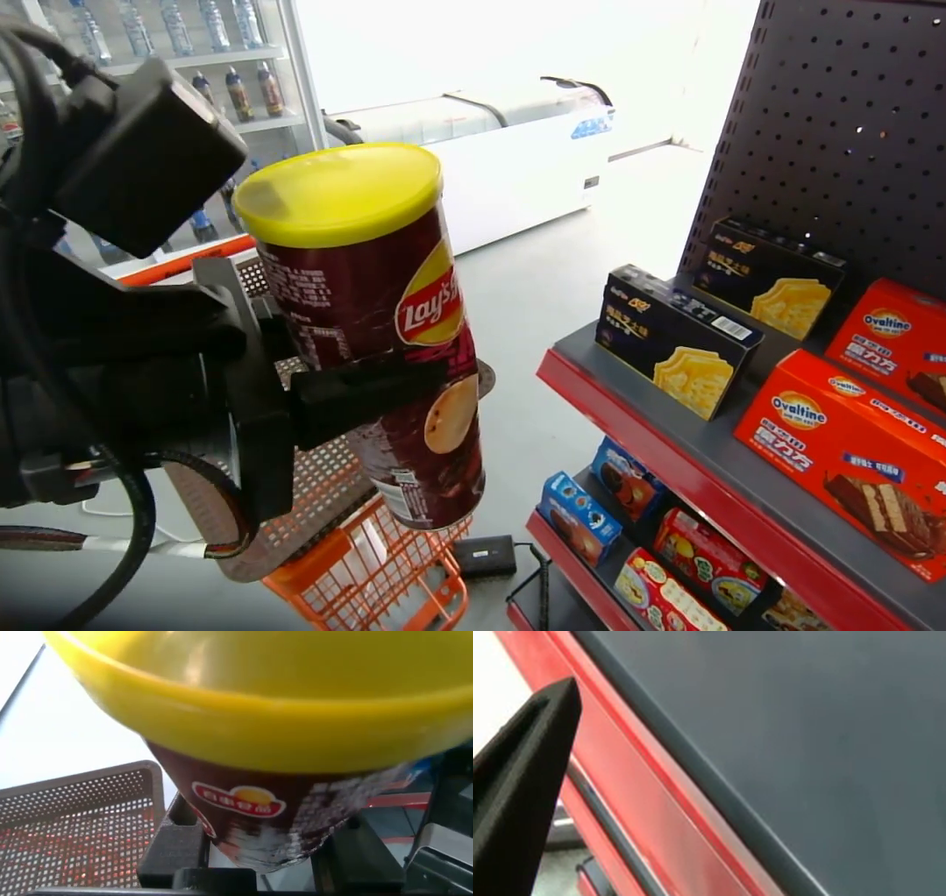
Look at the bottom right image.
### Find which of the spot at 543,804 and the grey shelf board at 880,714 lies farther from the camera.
grey shelf board at 880,714

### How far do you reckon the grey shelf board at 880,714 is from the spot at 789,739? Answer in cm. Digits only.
3

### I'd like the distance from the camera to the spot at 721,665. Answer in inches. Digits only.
6

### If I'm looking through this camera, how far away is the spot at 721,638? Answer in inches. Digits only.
6

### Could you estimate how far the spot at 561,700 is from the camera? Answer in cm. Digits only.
11

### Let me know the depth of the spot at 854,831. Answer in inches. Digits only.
5

